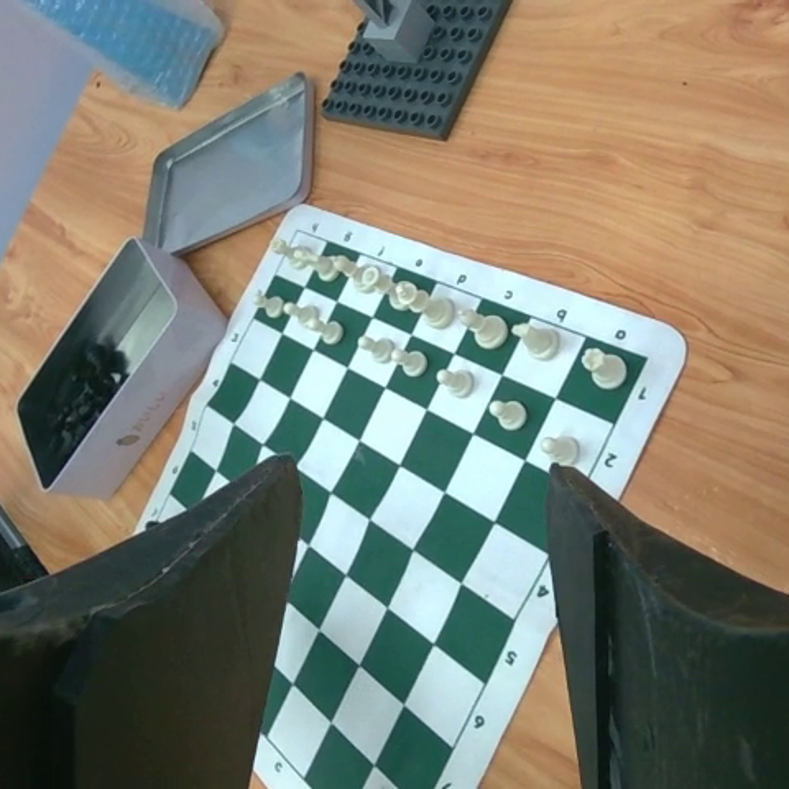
lateral move to align with the board @ (x=418, y=623) (cm): 1.1 left
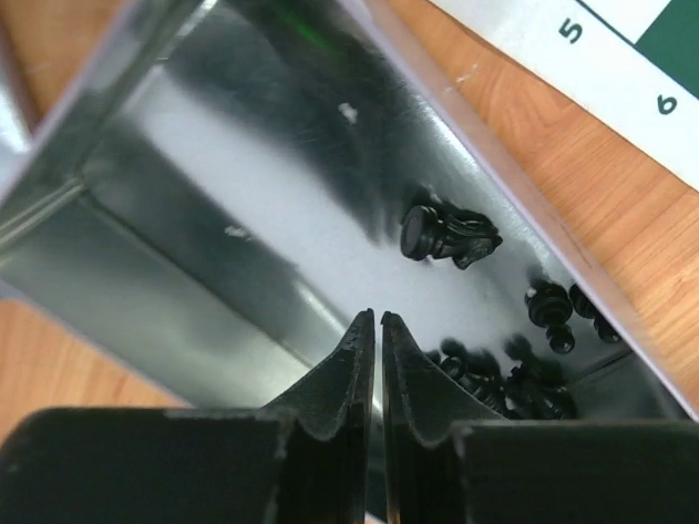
lateral move to align with the board @ (x=689, y=68) (cm): 8.7 right
